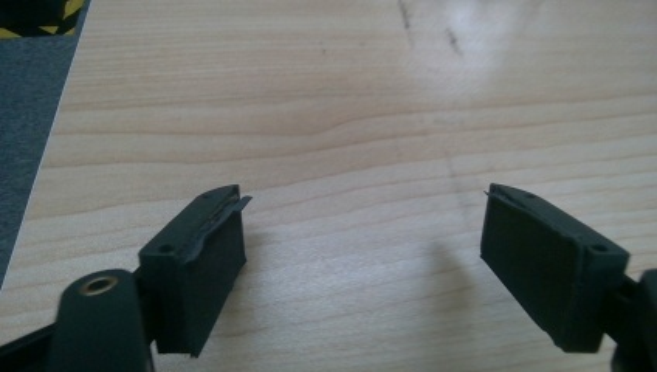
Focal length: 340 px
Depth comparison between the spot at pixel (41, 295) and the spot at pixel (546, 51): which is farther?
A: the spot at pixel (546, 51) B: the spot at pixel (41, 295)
A
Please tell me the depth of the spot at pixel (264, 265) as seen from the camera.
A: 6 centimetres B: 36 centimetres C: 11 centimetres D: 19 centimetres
C
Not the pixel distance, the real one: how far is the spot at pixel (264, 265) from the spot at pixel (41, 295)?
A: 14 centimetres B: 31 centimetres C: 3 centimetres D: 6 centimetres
D
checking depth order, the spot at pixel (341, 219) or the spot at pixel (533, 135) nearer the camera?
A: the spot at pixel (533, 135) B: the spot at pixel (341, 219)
B
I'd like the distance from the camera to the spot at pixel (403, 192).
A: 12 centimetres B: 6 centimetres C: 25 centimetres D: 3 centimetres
A
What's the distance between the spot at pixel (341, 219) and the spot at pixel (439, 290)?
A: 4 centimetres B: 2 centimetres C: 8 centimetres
A
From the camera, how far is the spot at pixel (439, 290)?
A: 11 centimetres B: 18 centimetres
A
